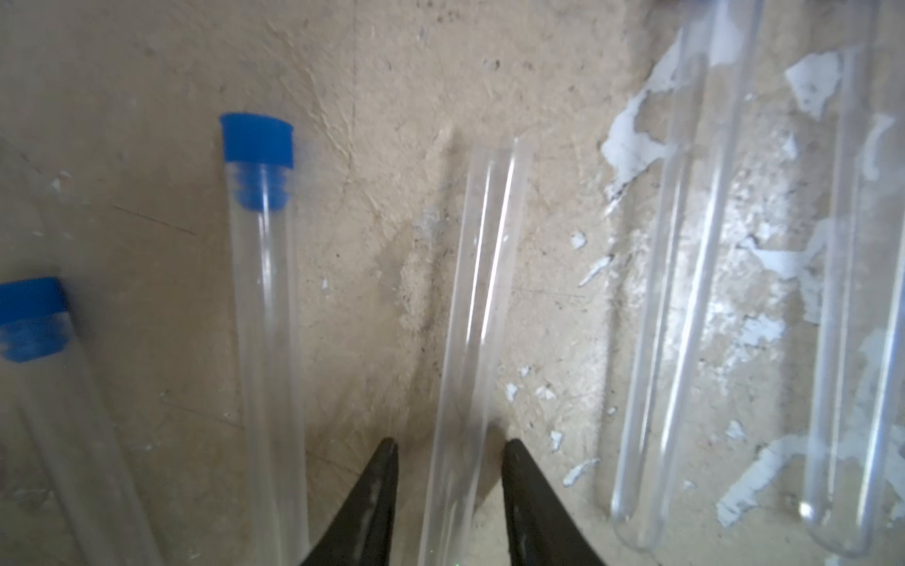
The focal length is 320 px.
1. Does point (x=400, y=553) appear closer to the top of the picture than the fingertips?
No.
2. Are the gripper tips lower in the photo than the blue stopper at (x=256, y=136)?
Yes.
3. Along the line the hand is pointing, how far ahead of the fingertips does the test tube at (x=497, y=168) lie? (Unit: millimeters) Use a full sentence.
In the gripper's forward direction, the gap from the tips to the test tube at (x=497, y=168) measures 30 millimeters.
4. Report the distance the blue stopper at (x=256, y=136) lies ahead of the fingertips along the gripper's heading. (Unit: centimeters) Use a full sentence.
To be level with the blue stopper at (x=256, y=136), the gripper must still advance 2.0 centimeters.
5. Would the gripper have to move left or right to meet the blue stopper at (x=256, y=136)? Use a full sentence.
With the gripper as reference, the blue stopper at (x=256, y=136) sits to the left.
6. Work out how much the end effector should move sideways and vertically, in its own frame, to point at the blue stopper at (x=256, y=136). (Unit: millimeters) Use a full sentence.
To center the blue stopper at (x=256, y=136) on the tool axis, the gripper moves 47 millimeters left and 82 millimeters up.
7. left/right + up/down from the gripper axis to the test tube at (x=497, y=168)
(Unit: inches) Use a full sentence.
The alignment correction needed for the test tube at (x=497, y=168) in gripper coordinates is 0.5 inches right and 2.9 inches up.
